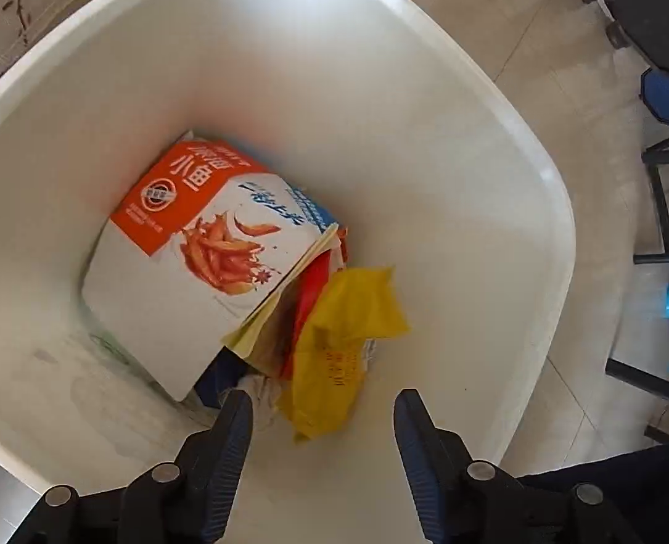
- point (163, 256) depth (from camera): 19.5 cm
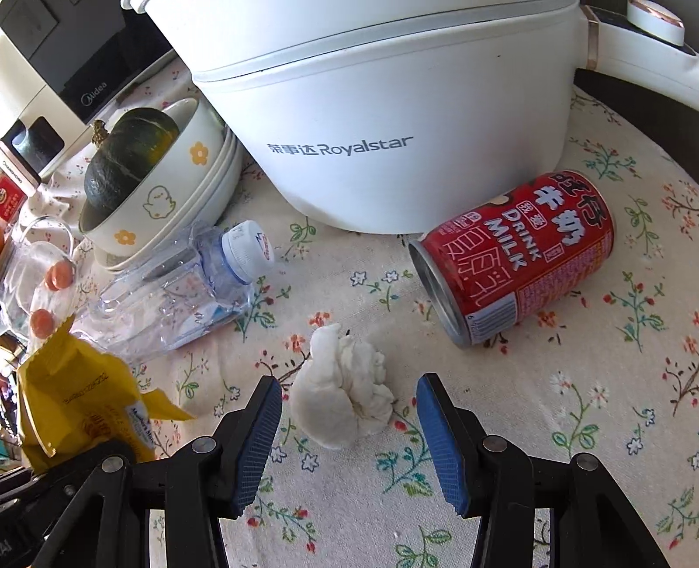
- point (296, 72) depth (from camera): 8.6 cm
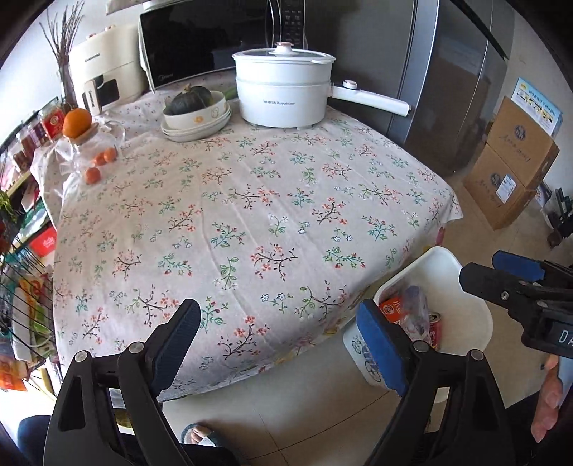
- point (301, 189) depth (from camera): 34.0 cm
